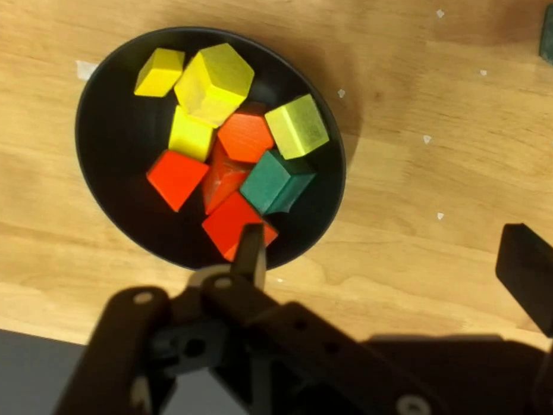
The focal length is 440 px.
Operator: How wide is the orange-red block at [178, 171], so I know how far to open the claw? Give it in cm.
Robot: 3.2 cm.
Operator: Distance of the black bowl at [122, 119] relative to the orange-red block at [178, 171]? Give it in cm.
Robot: 5.1 cm.
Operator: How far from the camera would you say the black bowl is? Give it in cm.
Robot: 30.0 cm.
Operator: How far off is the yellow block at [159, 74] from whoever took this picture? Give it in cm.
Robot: 27.1 cm.
